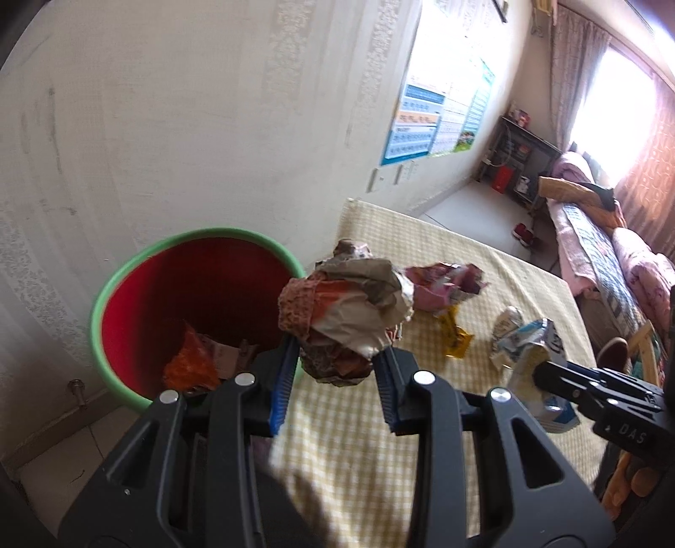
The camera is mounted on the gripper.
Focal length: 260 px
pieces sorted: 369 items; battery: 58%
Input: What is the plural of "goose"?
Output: The plural of "goose" is "geese".
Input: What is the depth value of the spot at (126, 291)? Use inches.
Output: about 9.4 inches
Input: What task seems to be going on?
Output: Crumpled trash seems to be getting picked off the table and put into a bucket.
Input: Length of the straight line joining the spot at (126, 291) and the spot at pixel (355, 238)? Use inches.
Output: about 13.0 inches
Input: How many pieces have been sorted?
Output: 369 items have been sorted.
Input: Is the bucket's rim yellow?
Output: No, it's green.
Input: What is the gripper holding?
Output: It is holding a crumpled wad of patterned paper or wrapper between its jaws.
